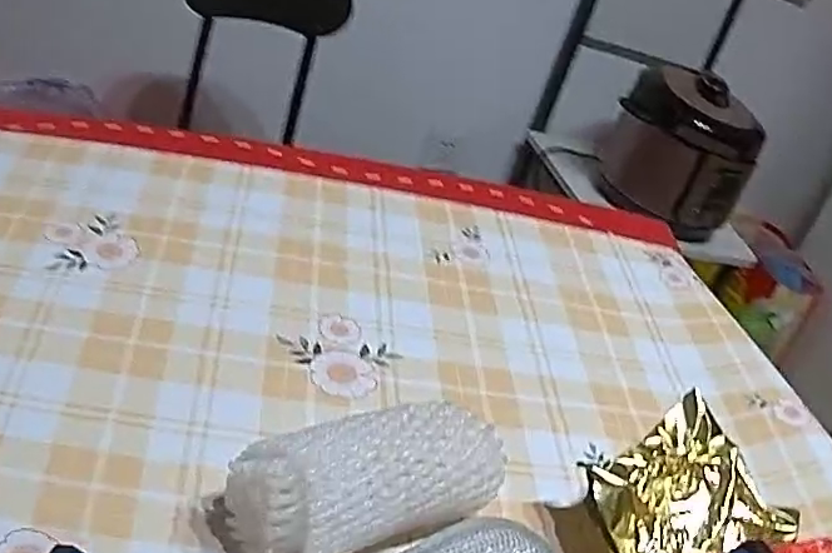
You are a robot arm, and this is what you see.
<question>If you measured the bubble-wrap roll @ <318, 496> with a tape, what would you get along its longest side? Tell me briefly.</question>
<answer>Approximately 13.3 centimeters.</answer>
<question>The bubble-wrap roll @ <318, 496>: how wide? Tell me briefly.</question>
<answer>Around 5.8 centimeters, I'd say.</answer>
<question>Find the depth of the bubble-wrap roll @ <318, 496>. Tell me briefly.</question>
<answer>It's about 31.2 centimeters away.</answer>
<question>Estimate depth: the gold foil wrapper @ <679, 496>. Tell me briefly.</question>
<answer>I'd say 41.1 centimeters.</answer>
